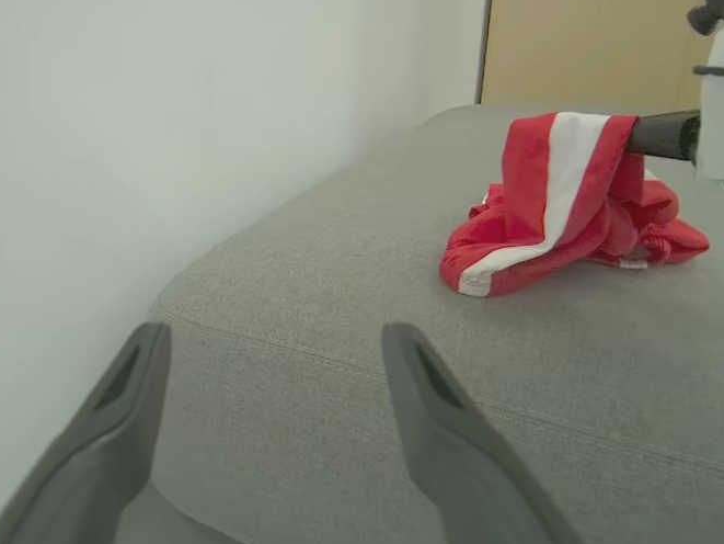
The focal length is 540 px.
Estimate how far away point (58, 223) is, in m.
0.525
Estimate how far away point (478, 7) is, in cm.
154.2
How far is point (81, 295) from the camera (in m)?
0.570
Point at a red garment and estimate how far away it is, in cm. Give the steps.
Location: (573, 207)
Edge pixels: (548, 114), (575, 260)
Size in the image = sqrt((575 - 548)^2 + (260 - 114)^2) = 148 px
Physical size ≈ 10.5 cm
Distance = focal length * physical size / size in the image = 540 * 10.5 / 148 = 38.3 cm
